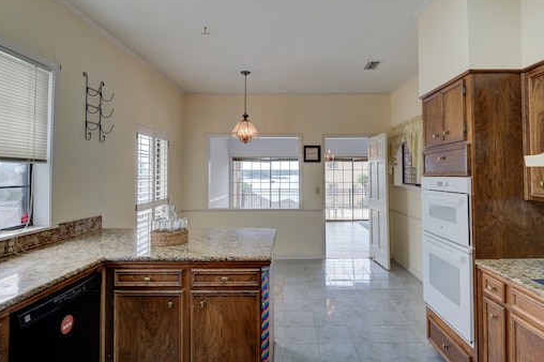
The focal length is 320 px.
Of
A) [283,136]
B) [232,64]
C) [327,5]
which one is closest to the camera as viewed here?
[327,5]

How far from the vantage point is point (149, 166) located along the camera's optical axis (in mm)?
4194

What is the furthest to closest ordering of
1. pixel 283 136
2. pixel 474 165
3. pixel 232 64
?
pixel 283 136, pixel 232 64, pixel 474 165

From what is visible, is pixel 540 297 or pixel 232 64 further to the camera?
pixel 232 64

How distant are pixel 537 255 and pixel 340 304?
2.09m

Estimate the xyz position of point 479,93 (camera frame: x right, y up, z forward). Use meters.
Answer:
(1.30, 0.55, 1.91)

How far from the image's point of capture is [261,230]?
2894 millimetres

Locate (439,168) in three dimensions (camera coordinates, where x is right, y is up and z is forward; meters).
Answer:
(1.25, 0.09, 2.31)

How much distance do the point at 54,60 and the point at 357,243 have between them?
5.96 meters

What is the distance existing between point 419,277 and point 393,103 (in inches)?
109

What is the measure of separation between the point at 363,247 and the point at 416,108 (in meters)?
3.15

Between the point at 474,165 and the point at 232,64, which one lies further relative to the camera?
the point at 232,64

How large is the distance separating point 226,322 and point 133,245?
905 mm

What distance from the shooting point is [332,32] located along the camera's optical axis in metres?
3.00

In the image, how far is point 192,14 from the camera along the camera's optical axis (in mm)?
2699

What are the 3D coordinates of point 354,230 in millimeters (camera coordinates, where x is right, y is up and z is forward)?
(2166, -1274, 8267)

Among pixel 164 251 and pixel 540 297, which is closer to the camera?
pixel 540 297

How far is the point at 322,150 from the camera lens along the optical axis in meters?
5.40

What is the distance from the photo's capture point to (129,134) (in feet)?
11.9

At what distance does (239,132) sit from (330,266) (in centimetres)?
255

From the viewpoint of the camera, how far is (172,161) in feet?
16.5

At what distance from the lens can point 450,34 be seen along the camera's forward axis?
2.12 m

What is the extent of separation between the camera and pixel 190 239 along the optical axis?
8.55 ft
